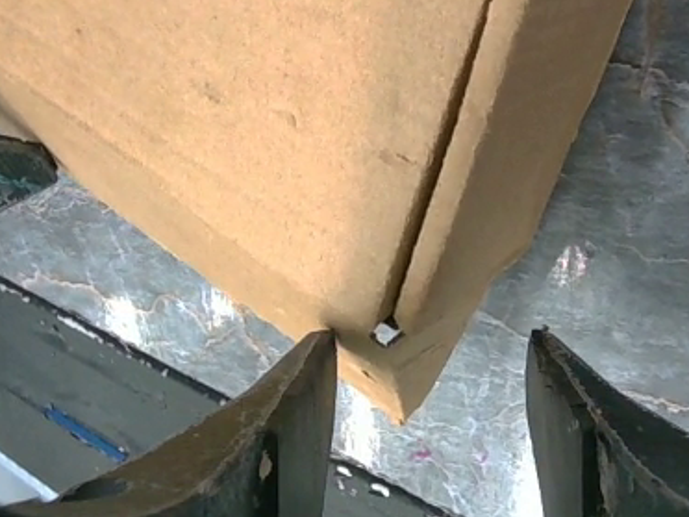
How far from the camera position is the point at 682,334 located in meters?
0.151

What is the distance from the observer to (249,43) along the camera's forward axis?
131 mm

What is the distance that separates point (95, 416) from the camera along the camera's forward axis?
344 millimetres

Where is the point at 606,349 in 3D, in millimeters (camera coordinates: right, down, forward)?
(62, 21, 165)

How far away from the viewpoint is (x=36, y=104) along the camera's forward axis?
189 millimetres

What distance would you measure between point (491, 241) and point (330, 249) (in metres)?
0.032

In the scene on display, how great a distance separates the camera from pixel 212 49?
0.138 meters

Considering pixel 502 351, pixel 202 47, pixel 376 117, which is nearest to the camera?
pixel 376 117

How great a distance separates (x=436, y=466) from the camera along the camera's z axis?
215 millimetres

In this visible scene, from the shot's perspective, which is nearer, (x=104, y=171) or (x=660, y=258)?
(x=660, y=258)

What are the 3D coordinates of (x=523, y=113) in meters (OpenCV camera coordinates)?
(0.030, -0.024, 0.118)

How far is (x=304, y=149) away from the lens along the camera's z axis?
0.130m

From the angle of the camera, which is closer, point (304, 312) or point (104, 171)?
point (304, 312)

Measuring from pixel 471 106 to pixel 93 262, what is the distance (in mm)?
227

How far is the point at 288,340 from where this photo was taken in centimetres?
24.0

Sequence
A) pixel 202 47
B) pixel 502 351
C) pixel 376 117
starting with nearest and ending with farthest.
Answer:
pixel 376 117
pixel 202 47
pixel 502 351

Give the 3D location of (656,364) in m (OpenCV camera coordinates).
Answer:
(0.071, 0.024, 0.158)

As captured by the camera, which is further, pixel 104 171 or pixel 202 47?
pixel 104 171

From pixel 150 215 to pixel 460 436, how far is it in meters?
0.103

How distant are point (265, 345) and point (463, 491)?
8.2 cm

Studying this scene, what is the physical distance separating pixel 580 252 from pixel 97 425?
262mm

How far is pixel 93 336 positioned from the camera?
32.2 centimetres

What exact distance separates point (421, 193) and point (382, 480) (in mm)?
141
